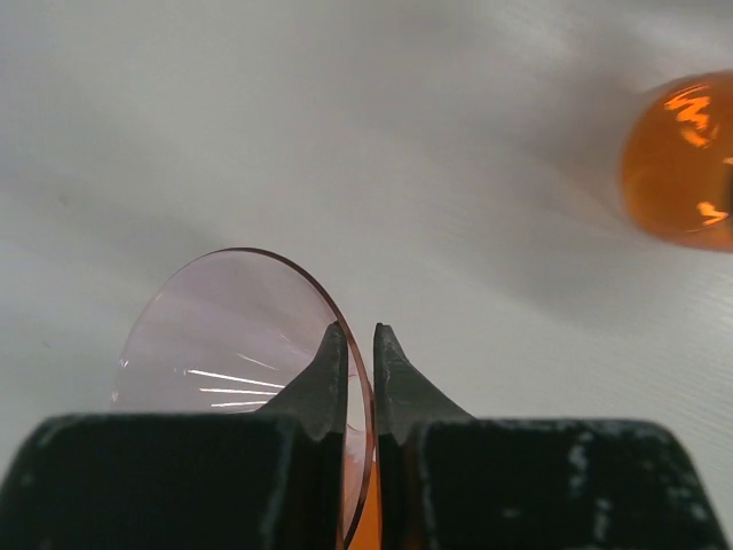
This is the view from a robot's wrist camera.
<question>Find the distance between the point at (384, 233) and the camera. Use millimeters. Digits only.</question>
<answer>263</answer>
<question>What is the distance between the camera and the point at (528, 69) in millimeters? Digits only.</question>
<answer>230</answer>
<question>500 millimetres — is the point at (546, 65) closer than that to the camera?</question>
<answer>Yep</answer>
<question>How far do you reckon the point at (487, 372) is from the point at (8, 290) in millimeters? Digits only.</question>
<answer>318</answer>
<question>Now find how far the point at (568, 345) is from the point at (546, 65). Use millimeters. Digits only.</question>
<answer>164</answer>
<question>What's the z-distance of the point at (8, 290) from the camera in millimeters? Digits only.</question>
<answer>291</answer>
